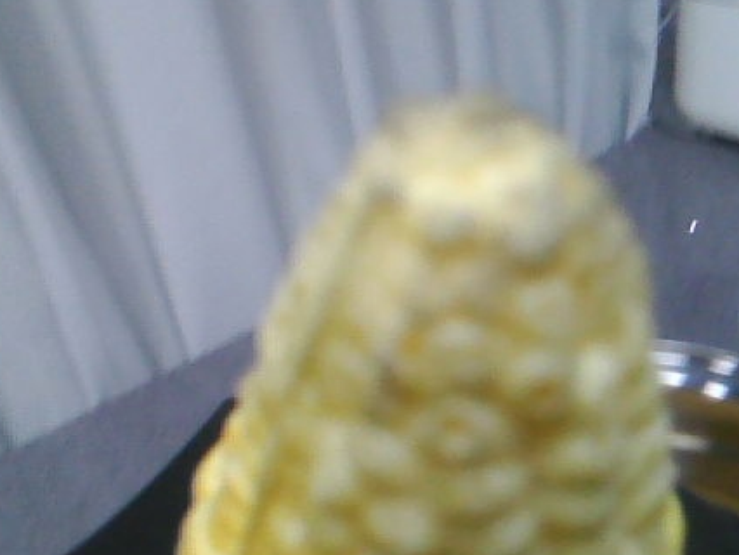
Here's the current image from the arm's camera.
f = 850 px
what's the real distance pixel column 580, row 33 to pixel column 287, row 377 0.804 meters
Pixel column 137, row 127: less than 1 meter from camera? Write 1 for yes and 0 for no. 1
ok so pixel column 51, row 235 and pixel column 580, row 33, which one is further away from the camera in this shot pixel column 580, row 33
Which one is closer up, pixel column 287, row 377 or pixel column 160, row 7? pixel column 287, row 377
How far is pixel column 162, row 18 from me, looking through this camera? 0.578 meters
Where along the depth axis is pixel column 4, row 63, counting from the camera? 0.537 meters
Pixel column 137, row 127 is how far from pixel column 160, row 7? 0.085 meters
